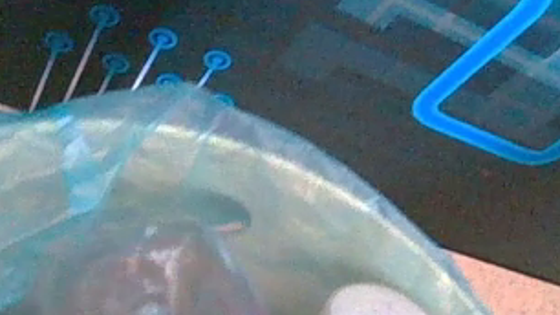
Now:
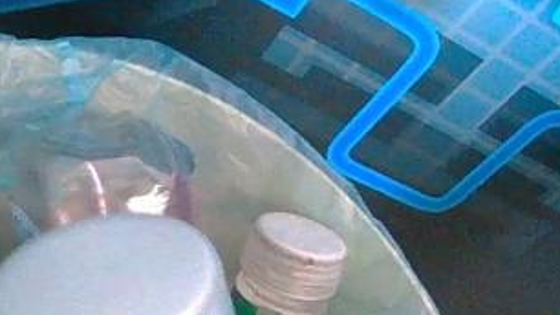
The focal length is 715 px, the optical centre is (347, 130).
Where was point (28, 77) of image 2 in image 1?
[17, 182]
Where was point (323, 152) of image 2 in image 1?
[407, 105]
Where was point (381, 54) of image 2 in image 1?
[481, 2]
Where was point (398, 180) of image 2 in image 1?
[491, 132]
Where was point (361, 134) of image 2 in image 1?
[452, 88]
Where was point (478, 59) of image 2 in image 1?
out of view
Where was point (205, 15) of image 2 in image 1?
out of view
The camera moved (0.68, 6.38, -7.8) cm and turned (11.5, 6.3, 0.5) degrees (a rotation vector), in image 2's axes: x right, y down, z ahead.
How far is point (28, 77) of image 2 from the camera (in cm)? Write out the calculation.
In image 1: (17, 182)
Lens distortion: small
With the camera's turn undone = (17, 182) rotated by (-11.5, -6.3, -0.5) degrees = (-98, 342)
Parallax in y = 342 − 77 = 265 px
Pixels from centre = 342 − 130 = 212 px
Depth = (focal length × move down − pixels from centre × move ahead) ÷ parallax = (715 × 6.38 − 212 × (-7.8)) ÷ 265 = (4561.7 − (-1653.6)) ÷ 265 = 6215.3 ÷ 265 = 23.5 cm
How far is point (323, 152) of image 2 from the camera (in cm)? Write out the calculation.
In image 1: (407, 105)
Lens distortion: small
With the camera's turn undone = (407, 105) rotated by (-11.5, -6.3, -0.5) degrees = (329, 249)
Parallax in y = 249 − 152 = 97 px
Pixels from centre = 249 − 130 = 119 px
Depth = (focal length × move down − pixels from centre × move ahead) ÷ parallax = (715 × 6.38 − 119 × (-7.8)) ÷ 97 = (4561.7 − (-928.2)) ÷ 97 = 5489.9 ÷ 97 = 56.6 cm
